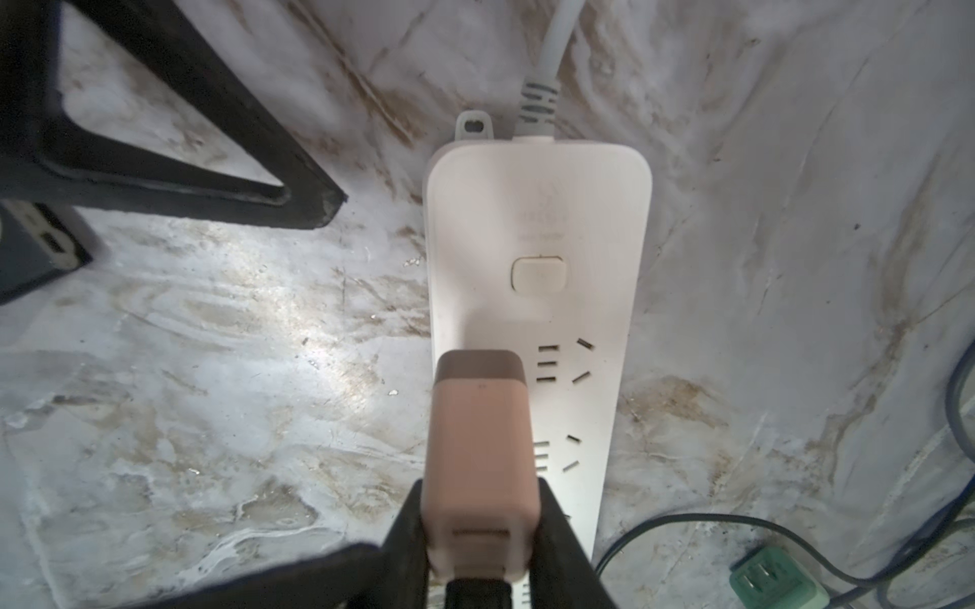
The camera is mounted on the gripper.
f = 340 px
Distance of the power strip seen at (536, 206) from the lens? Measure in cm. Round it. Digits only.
10
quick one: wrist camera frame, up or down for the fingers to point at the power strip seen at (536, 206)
up
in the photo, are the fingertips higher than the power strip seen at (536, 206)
no
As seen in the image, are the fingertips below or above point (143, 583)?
above
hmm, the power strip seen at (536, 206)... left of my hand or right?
right
